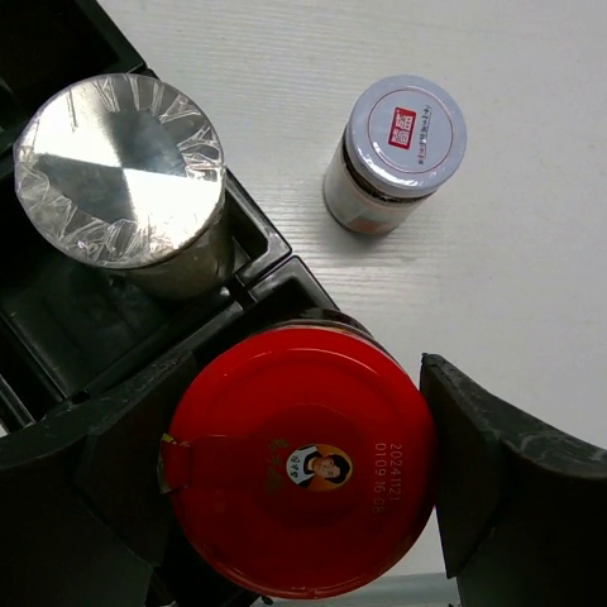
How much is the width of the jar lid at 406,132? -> 6.0 centimeters
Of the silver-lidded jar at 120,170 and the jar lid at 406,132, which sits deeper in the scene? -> the jar lid
